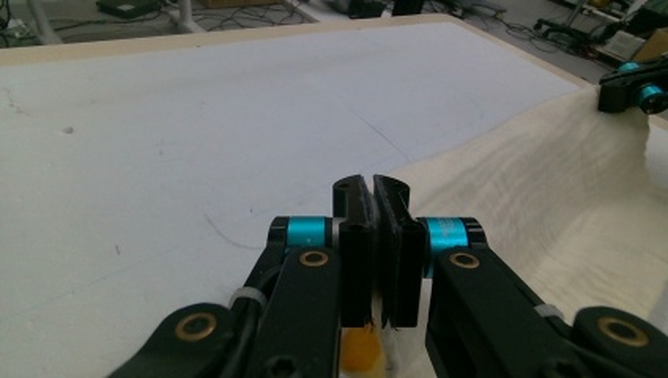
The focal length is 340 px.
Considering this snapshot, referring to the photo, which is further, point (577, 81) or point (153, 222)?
point (577, 81)

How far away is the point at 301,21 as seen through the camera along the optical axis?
2.174 meters

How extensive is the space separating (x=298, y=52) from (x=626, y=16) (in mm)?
3638

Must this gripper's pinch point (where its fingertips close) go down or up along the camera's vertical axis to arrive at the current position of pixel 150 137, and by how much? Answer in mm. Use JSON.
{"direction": "up", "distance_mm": 40}

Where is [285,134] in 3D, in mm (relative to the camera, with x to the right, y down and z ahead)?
(-35, -39, 246)

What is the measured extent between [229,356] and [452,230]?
2.17 inches

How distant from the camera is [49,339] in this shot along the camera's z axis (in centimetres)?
12.9

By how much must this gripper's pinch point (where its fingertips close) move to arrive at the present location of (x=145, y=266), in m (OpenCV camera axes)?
(-0.096, 0.028, 0.043)

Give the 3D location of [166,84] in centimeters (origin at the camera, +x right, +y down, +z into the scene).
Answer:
(-13.0, -8.1, 26.4)

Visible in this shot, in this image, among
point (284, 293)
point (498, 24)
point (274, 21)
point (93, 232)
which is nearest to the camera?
point (284, 293)

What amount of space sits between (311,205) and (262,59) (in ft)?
0.614

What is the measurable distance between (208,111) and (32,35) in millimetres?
1783

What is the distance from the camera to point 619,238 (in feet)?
0.745

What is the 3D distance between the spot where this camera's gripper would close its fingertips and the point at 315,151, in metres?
0.130

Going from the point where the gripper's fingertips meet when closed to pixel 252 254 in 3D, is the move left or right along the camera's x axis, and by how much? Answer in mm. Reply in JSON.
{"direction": "left", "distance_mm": 50}

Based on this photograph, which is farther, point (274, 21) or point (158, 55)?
point (274, 21)

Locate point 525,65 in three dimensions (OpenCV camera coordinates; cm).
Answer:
(25.3, -16.4, 45.0)

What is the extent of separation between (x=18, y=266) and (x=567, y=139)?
1.021 ft

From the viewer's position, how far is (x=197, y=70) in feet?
0.943

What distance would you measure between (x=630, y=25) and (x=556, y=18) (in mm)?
715

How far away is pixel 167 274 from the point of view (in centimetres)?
15.6

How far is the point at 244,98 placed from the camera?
270 millimetres

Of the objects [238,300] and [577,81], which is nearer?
[238,300]

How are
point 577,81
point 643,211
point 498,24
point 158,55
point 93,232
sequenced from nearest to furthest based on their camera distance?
point 93,232 < point 643,211 < point 158,55 < point 577,81 < point 498,24

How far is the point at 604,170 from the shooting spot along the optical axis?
246mm

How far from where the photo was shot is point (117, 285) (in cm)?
14.8

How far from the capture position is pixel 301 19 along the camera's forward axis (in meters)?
2.187
